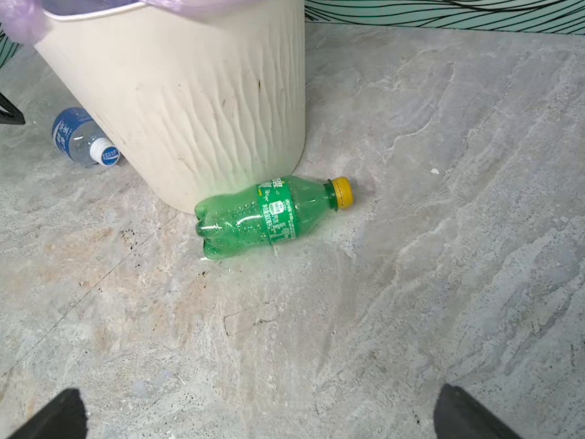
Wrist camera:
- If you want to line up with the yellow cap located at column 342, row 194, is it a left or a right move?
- right
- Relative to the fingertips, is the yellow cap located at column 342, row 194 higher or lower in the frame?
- In the frame, the yellow cap located at column 342, row 194 appears higher than the fingertips.
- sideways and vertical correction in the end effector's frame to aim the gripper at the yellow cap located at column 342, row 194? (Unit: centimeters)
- The gripper should go 8.9cm to the right and 6.4cm down.
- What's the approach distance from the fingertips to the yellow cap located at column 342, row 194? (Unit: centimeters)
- I'd say 26.0cm.
